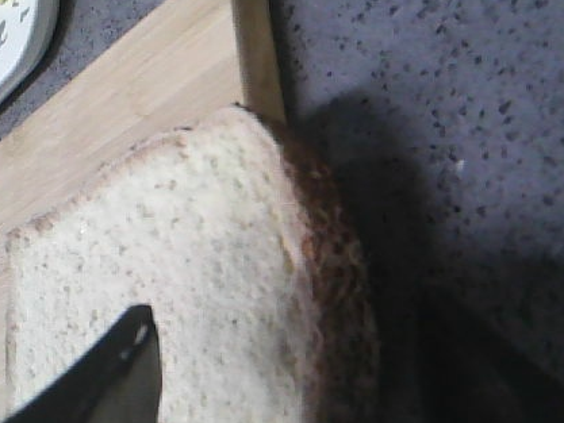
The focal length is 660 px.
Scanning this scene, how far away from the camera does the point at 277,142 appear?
0.477ft

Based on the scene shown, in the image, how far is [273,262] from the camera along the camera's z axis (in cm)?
14.2

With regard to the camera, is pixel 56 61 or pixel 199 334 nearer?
pixel 199 334

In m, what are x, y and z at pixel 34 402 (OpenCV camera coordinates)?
(-0.031, 0.023, 0.085)

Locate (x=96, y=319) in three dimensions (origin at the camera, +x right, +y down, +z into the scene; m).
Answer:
(-0.051, 0.030, 0.188)

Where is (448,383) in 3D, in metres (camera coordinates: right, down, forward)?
(0.024, 0.024, 0.098)

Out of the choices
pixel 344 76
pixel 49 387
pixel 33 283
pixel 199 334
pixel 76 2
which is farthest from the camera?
pixel 76 2

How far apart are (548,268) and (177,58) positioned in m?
0.129

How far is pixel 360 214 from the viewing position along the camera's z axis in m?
0.171

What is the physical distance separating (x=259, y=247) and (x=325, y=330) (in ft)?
0.082

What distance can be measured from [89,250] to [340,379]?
96 mm

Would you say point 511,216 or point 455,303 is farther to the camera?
point 511,216

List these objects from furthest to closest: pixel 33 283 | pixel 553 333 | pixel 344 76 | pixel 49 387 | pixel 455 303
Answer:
pixel 33 283 > pixel 344 76 > pixel 553 333 > pixel 455 303 > pixel 49 387

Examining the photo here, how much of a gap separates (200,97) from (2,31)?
214mm

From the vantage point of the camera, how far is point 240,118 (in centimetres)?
15.4

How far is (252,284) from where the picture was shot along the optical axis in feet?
0.477

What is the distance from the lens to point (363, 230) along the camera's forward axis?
0.169 metres

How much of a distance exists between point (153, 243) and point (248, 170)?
3.8 centimetres

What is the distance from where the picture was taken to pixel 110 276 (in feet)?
0.611

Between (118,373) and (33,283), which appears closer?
(118,373)

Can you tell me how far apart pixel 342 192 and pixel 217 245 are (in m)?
0.040

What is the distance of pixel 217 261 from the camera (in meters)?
0.154

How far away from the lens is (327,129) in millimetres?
183
